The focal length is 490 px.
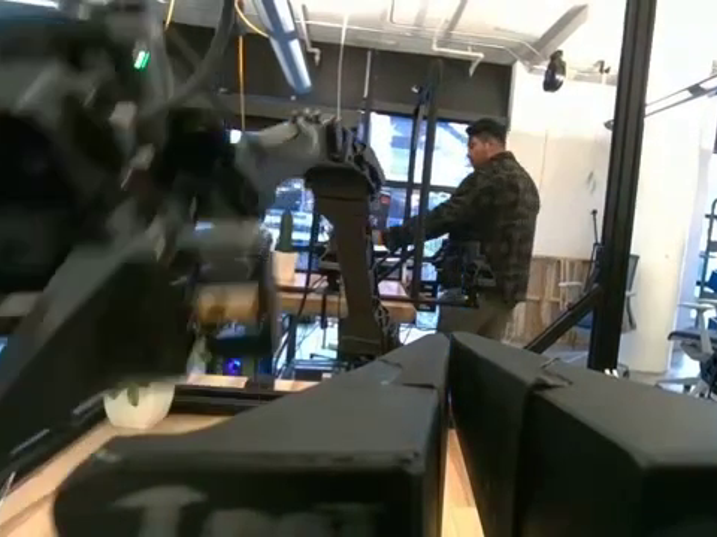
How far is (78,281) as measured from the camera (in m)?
0.172

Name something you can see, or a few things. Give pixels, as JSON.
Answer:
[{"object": "person", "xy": [484, 224]}]

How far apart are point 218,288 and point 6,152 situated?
83mm

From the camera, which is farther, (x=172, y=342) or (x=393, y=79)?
(x=393, y=79)

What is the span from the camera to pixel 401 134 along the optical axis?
4217 mm

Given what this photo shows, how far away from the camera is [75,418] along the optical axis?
642mm

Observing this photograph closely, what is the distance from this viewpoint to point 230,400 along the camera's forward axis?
75.0cm

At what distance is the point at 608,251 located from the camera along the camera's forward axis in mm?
708

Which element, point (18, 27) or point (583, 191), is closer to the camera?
point (18, 27)

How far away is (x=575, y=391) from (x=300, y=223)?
2.603 meters

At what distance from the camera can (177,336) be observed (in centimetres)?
19.8

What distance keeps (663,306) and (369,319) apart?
3.809m

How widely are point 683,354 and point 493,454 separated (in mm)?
4415

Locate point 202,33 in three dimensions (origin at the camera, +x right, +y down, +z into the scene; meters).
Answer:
(-1.312, -1.994, 4.239)

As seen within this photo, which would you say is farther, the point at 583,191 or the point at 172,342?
the point at 583,191

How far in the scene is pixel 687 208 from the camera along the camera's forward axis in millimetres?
3649

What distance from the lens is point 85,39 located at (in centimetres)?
19.4

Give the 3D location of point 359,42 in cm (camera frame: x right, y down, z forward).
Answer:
(1.5, -205.1, 441.2)
